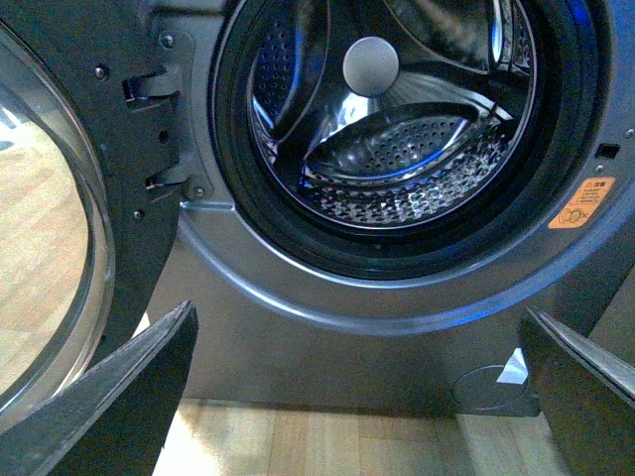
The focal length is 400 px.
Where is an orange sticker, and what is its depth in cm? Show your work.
Position in the image: (593, 190)
Edge pixels: (563, 228), (604, 178)
Size in the image = sqrt((604 - 563)^2 + (228 - 178)^2) = 65 px
Actual size: about 6.6 cm
Depth = focal length * actual size / size in the image = 400 * 6.6 / 65 = 40.6 cm
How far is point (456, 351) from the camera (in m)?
0.563
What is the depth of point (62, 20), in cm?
25.2
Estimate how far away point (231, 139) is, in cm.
41.4
